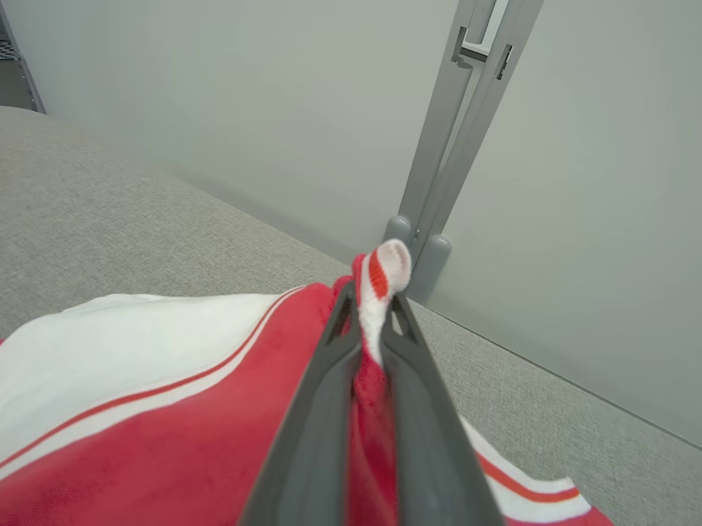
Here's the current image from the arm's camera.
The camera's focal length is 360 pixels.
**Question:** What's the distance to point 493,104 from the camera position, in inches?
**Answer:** 16.4 inches.

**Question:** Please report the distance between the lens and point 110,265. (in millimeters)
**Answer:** 250 millimeters or so.

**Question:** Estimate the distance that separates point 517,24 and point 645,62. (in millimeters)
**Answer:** I get 128 millimeters.

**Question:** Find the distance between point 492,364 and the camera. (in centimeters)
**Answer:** It's about 26.8 centimeters away.

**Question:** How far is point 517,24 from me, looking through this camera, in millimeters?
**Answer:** 361 millimeters, roughly.

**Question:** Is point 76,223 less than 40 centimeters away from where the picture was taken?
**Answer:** yep

